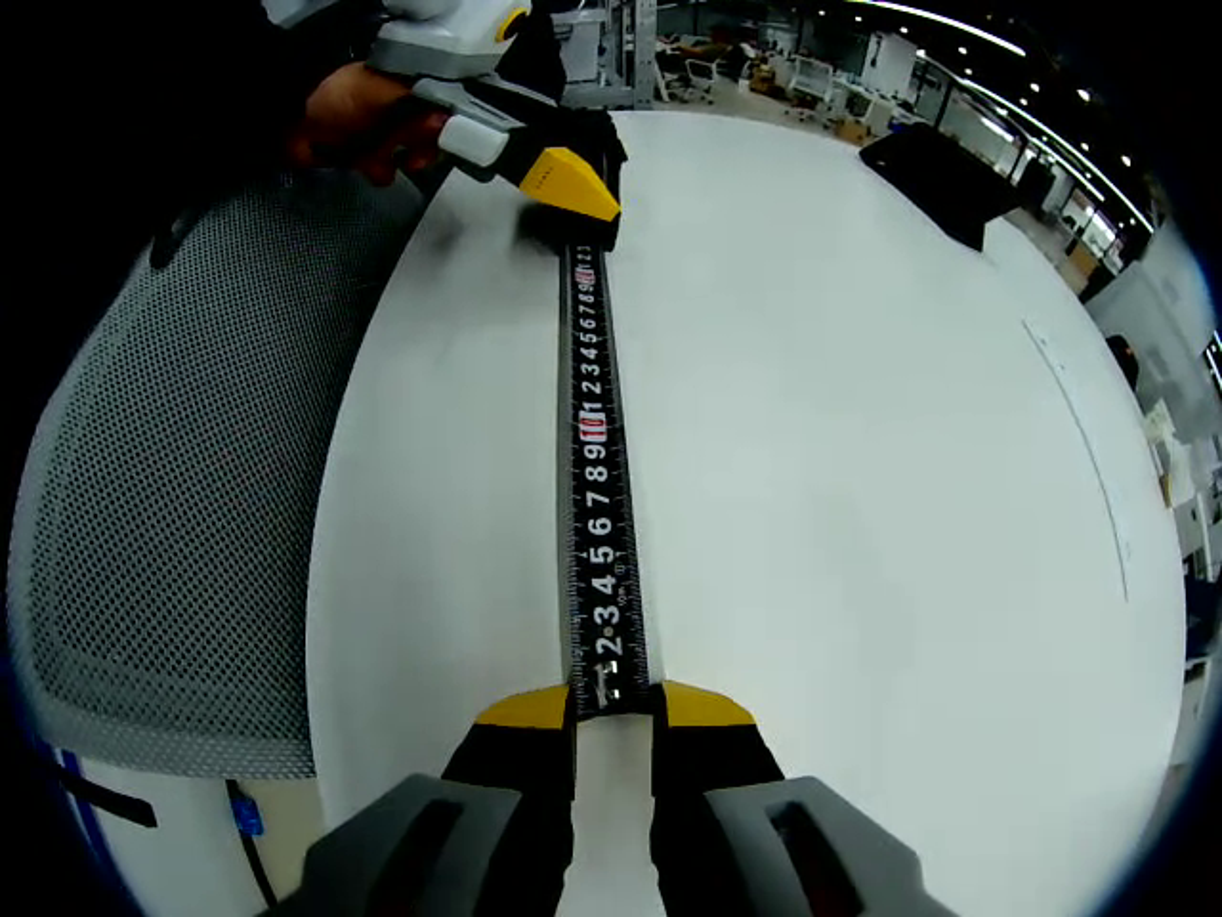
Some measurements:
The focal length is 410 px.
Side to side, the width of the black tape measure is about 24 millimeters.
